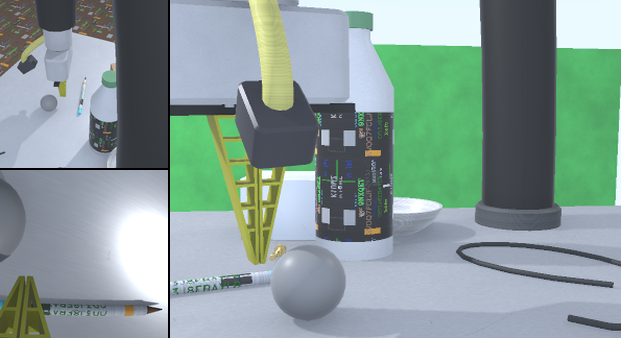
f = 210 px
the pen @ (83, 309) vs the spot at (67, 205) farther = The pen @ (83, 309)
closest to lens, the spot at (16, 262) or the spot at (130, 283) = The spot at (16, 262)
distance camera to the spot at (44, 301) = 14.7 centimeters
